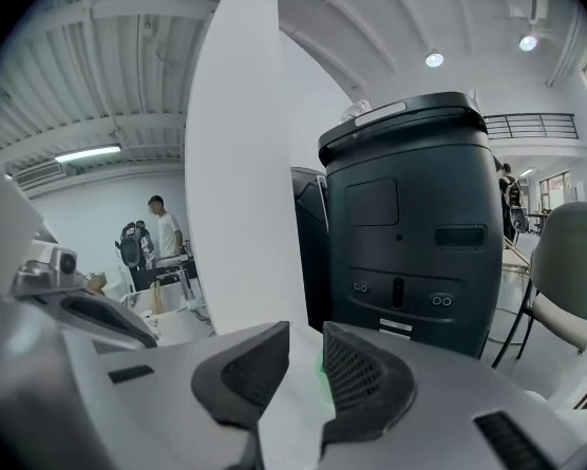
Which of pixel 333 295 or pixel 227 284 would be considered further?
pixel 333 295

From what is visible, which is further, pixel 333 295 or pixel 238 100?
pixel 333 295

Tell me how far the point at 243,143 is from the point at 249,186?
97 millimetres

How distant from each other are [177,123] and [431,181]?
307.5 centimetres

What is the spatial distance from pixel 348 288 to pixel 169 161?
4.146m

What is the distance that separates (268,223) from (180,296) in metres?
0.820

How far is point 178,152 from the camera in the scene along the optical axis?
284.8 cm

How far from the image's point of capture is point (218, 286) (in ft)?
0.939

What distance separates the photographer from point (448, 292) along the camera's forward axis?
0.265 metres

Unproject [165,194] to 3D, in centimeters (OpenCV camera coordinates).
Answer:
(-276.4, -87.7, 293.0)

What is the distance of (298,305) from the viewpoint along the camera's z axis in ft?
1.336

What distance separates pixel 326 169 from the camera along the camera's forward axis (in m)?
0.540

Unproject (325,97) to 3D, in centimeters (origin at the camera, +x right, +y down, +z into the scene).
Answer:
(41.5, -193.4, 182.8)

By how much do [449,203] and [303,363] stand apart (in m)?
0.452

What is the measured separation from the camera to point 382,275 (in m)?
0.390

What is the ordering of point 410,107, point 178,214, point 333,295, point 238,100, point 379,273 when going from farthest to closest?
point 178,214 → point 333,295 → point 379,273 → point 238,100 → point 410,107

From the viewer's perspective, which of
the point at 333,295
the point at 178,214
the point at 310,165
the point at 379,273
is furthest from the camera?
the point at 178,214

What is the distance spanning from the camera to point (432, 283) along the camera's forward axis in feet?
0.961

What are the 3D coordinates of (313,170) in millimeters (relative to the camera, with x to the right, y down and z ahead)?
(107, -366, 868)

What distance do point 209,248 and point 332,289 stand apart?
434 millimetres

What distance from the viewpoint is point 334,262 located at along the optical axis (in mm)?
530

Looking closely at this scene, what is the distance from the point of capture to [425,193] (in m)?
0.292

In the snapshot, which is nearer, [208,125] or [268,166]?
[208,125]
